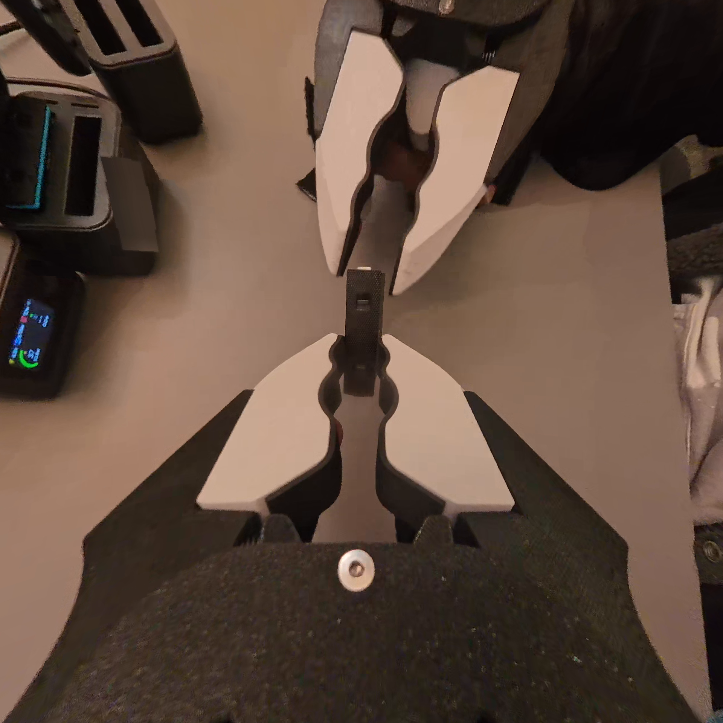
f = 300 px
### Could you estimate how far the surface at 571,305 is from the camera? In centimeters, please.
24.4

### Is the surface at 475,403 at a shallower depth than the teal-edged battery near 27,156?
Yes

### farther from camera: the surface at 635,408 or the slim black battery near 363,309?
surface at 635,408

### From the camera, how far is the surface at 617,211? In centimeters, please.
27.1

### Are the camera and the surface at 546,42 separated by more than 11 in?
No

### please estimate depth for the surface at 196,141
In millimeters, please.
214

